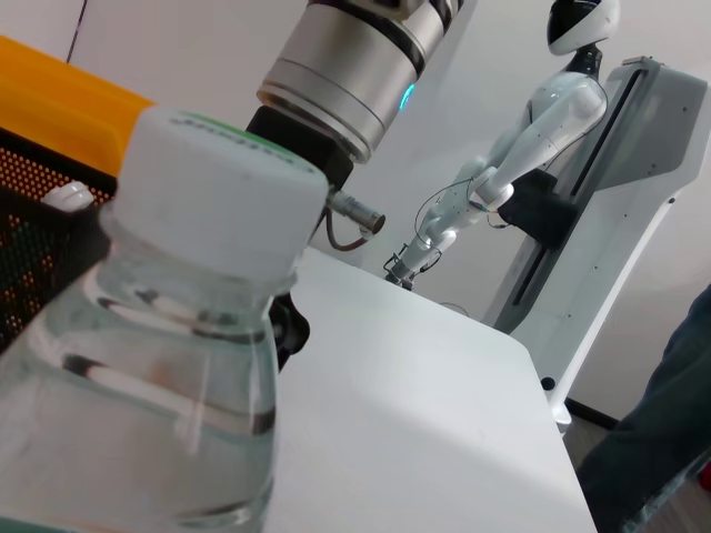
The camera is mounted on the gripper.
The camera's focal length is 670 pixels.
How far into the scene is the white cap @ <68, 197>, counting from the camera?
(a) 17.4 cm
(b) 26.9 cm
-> (b)
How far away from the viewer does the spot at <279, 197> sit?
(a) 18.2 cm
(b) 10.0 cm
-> (b)
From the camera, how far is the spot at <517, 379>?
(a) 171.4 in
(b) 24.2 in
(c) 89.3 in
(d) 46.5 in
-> (b)
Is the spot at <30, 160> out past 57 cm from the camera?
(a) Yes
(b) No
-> (b)
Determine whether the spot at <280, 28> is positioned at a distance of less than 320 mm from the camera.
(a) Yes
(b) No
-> (b)
